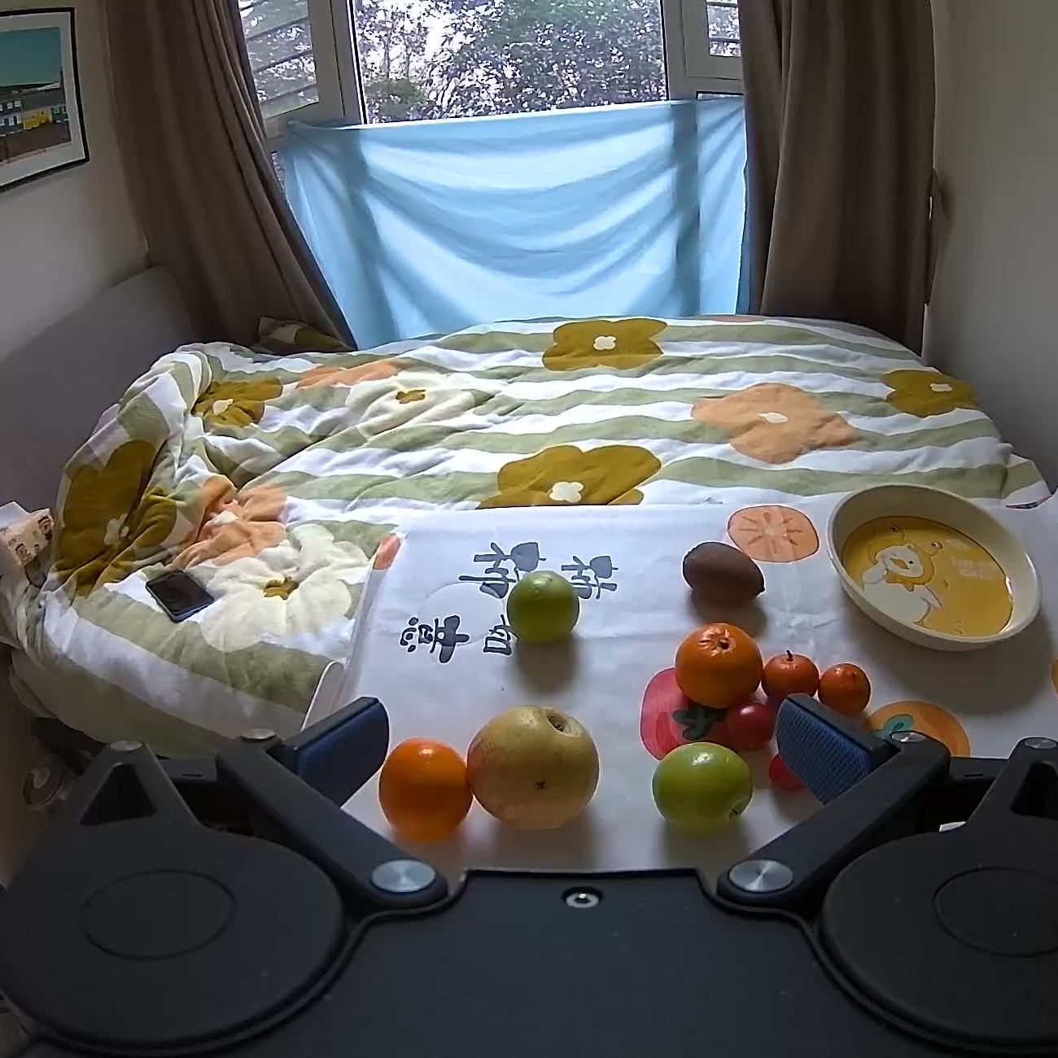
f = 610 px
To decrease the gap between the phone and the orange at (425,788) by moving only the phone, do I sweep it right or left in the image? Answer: Right.
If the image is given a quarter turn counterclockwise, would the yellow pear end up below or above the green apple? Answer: Below.
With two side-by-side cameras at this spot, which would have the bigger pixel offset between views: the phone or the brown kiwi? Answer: The brown kiwi.
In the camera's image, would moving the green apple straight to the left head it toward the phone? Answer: Yes.
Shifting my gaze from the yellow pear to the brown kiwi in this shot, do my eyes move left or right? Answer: Right.
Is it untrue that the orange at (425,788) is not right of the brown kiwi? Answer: No.
